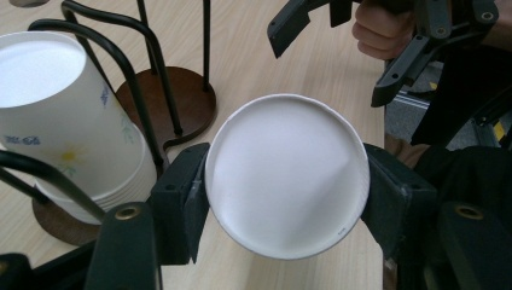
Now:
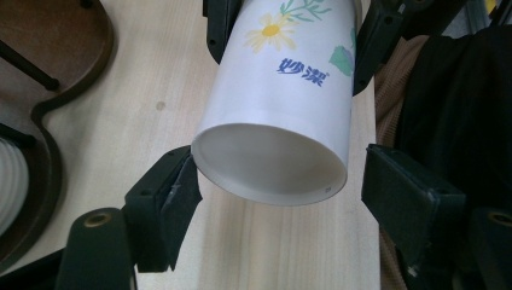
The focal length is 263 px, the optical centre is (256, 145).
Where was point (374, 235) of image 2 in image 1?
[379, 274]
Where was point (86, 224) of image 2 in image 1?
on the gripper
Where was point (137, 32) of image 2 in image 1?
[230, 109]
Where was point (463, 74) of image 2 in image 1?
[454, 175]
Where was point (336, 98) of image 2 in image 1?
moved
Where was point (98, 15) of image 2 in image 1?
[211, 96]
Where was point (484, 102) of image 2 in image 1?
[470, 197]
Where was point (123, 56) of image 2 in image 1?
[220, 122]
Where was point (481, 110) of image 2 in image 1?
[467, 203]
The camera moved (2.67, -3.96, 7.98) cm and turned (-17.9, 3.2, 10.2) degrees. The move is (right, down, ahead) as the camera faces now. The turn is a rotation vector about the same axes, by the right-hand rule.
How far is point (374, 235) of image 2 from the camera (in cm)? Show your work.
In image 1: (379, 274)
Lens distortion: small
Corrected for the turn = (379, 274) rotated by (17.9, -3.2, -10.2) degrees = (364, 162)
Parallax in y = 162 - 235 = -73 px
Pixels from centre = 162 - 145 = 17 px
Depth = (focal length · move down - pixels from centre · move ahead) / parallax = (263 · (-3.96) - 17 · 7.98) / (-73) = (-1041.48 - 135.66) / (-73) = -1177.14 / (-73) = 16.1 cm
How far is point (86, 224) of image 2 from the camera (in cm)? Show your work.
In image 1: it moves with the camera, so can't triangulate
Depth ≈ 6.2 cm
